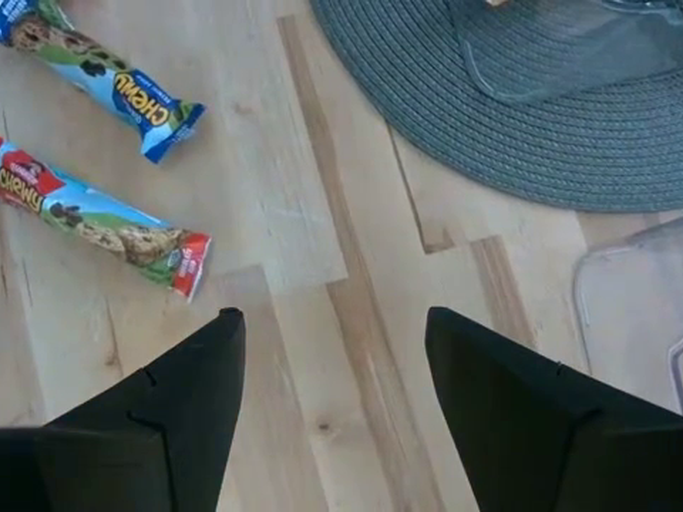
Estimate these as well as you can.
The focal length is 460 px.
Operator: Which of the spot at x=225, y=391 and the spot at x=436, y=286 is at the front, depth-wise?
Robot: spot at x=225, y=391
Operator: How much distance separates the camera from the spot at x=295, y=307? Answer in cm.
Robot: 25.4
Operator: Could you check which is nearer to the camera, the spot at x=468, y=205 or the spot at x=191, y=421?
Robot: spot at x=191, y=421
